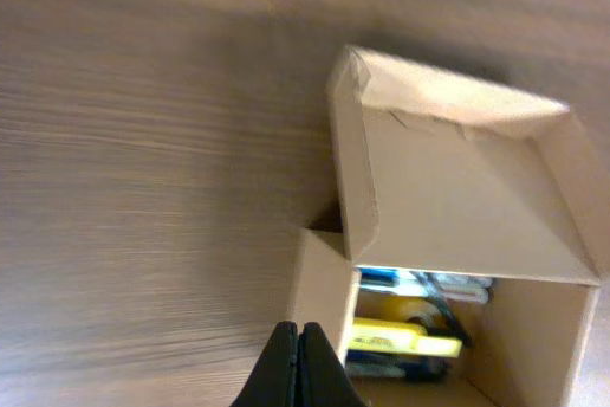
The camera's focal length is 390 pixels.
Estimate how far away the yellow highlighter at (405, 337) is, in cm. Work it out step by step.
Actual span ≈ 2.5 cm
Opposite edges: (404, 353), (406, 323)
Apparent span = √((406 - 404)² + (353 - 323)²) = 30 px
Distance = focal length · actual span / apparent span = 390 · 2.5 / 30 = 32.5 cm
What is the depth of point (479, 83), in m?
0.28
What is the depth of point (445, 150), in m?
0.29
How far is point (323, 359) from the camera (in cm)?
7.2
